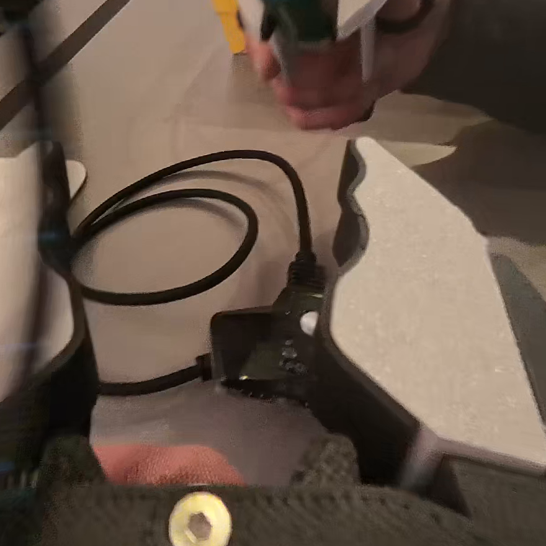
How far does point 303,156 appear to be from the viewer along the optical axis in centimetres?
38.7

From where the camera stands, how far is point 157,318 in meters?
0.316

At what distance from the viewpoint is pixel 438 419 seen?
0.070 meters

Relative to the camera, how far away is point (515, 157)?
13.90 inches

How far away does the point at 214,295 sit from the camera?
321mm

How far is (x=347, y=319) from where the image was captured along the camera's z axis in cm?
8.0

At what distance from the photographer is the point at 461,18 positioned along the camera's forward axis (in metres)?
0.284

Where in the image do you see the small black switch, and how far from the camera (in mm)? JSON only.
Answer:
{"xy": [265, 345], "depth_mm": 249}

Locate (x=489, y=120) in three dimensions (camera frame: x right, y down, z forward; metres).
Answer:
(0.157, -0.117, 0.381)

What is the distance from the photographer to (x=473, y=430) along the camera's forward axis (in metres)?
0.070

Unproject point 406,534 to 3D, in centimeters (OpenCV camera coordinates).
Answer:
(1.2, 2.4, 5.6)
